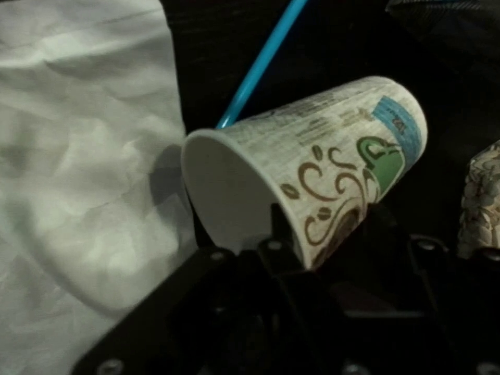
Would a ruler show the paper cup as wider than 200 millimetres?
no

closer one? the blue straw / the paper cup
the paper cup

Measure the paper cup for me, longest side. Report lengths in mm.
127 millimetres

